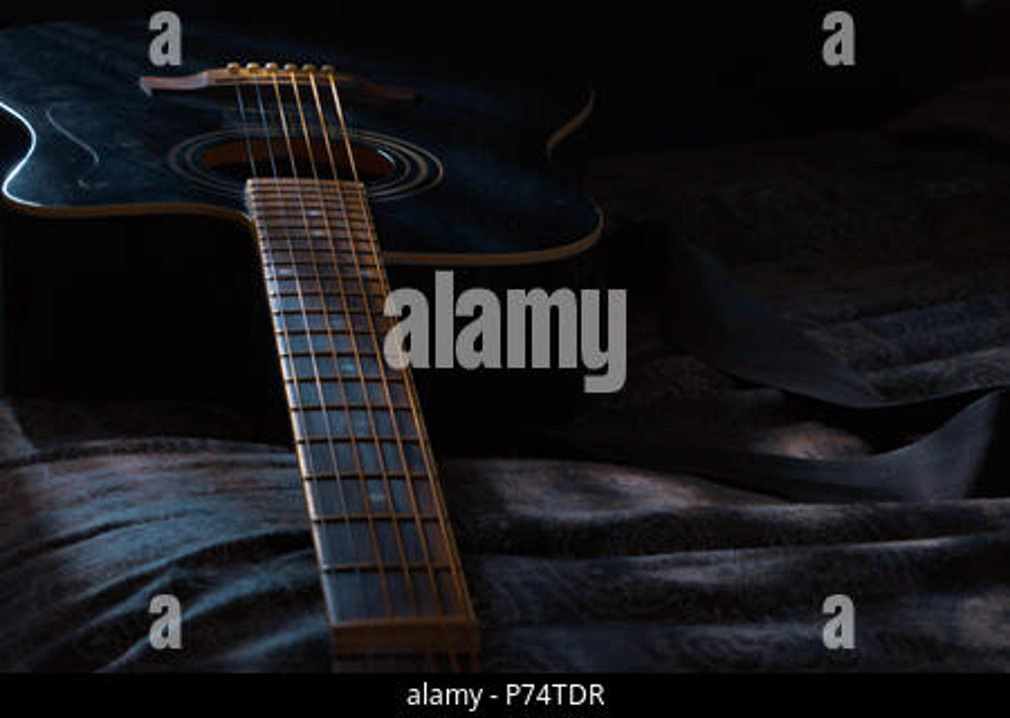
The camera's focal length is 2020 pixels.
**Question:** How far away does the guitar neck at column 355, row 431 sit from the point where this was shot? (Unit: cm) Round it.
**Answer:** 102 centimeters

